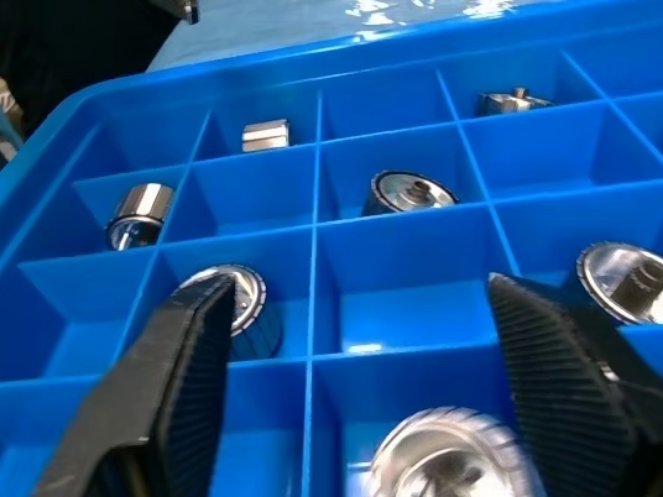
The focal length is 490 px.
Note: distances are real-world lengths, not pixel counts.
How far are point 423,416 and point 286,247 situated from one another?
0.071m

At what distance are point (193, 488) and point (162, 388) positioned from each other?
0.016 meters

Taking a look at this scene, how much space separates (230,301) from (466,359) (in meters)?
0.061

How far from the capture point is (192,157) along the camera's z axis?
20.0 centimetres

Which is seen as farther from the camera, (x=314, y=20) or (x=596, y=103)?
(x=314, y=20)

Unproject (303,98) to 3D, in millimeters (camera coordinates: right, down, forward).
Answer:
(-13, -67, 216)

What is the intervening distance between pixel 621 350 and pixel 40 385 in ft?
0.434

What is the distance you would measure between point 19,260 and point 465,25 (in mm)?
194

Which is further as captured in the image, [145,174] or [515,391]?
[145,174]

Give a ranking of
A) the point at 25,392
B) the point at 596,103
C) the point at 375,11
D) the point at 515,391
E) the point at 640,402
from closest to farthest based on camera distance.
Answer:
1. the point at 640,402
2. the point at 515,391
3. the point at 25,392
4. the point at 596,103
5. the point at 375,11

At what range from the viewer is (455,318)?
0.163 metres

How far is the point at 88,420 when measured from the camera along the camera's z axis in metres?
0.060

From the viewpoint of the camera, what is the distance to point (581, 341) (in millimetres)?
74

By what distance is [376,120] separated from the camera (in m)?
0.223

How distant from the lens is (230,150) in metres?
0.232

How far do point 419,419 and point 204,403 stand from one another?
59mm

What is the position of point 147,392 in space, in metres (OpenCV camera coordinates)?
(-0.025, 0.019, 0.064)

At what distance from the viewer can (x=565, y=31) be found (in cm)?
20.1

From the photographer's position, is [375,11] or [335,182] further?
[375,11]

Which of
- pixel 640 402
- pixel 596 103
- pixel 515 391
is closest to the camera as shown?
pixel 640 402

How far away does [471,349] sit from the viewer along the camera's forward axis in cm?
11.9

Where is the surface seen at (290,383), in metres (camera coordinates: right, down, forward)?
(-0.011, 0.035, 0.127)

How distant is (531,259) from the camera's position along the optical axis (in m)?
0.167
